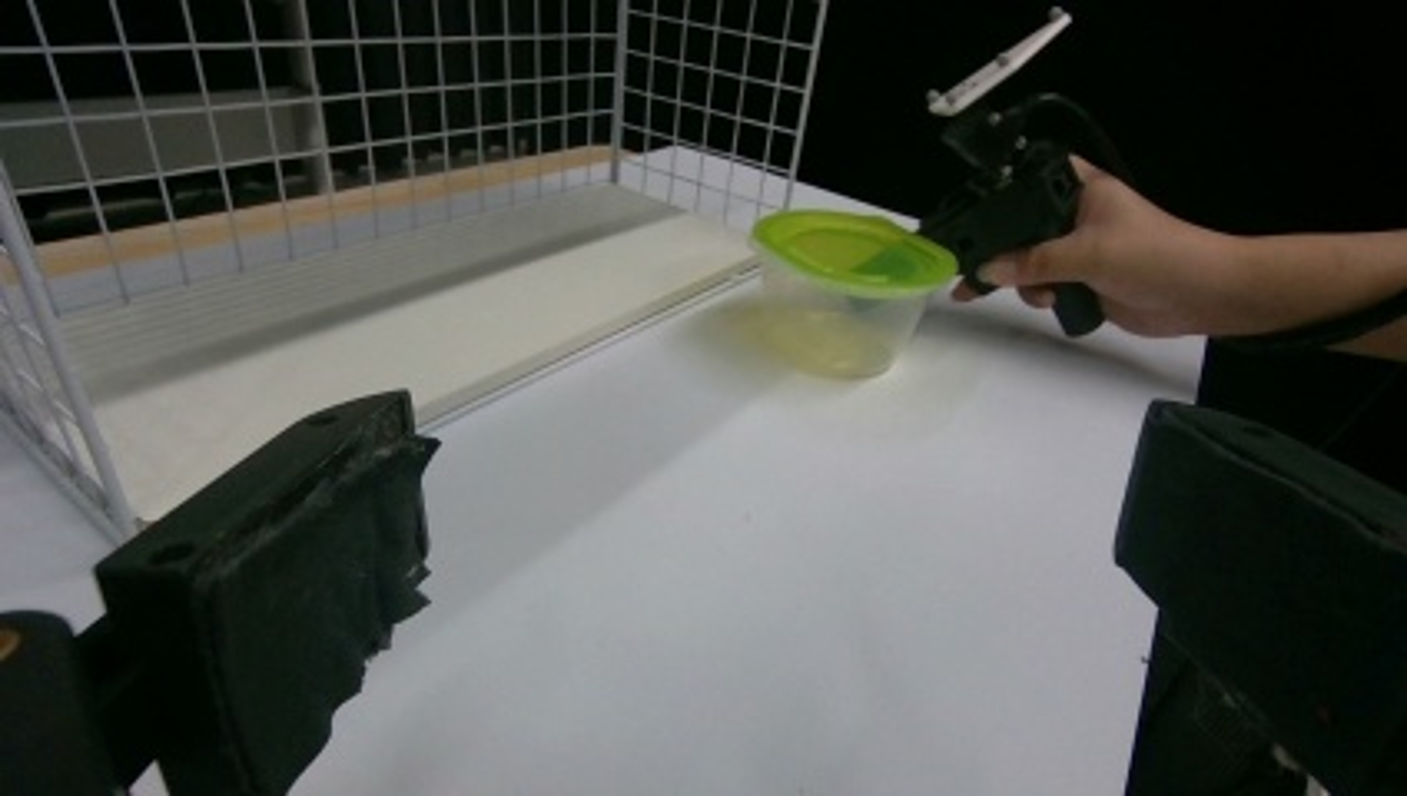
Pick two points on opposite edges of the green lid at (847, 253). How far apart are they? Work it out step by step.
Real span ≈ 10.9 cm
Endpoints: (751, 241), (958, 267)
Span in the image = √((958 − 751)² + (267 − 241)²) = 209 px
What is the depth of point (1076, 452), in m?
0.353
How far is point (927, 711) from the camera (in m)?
0.218
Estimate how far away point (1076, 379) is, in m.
0.420
